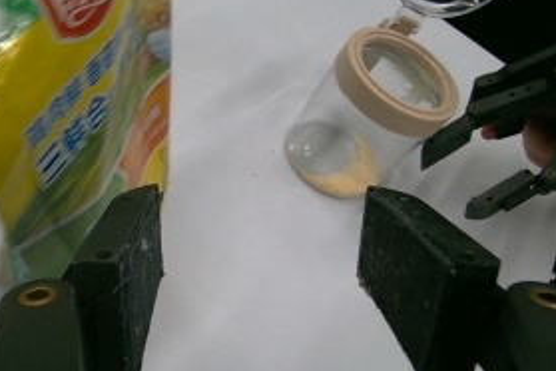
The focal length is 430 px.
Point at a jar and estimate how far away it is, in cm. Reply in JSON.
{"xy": [381, 102], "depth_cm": 24.8}
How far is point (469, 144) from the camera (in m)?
0.409
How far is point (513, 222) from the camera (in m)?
0.374
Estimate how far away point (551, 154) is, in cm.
30.1
